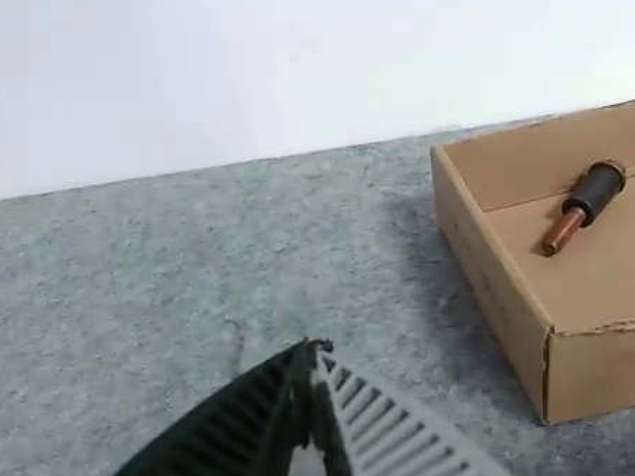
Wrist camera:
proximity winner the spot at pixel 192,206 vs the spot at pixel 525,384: The spot at pixel 525,384
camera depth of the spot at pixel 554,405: 9 inches
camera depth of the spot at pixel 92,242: 16 inches
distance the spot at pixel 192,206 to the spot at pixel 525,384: 10 inches
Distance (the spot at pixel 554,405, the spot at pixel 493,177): 6 inches
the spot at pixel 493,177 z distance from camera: 13 inches
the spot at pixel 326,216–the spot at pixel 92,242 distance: 6 inches
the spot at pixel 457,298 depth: 12 inches
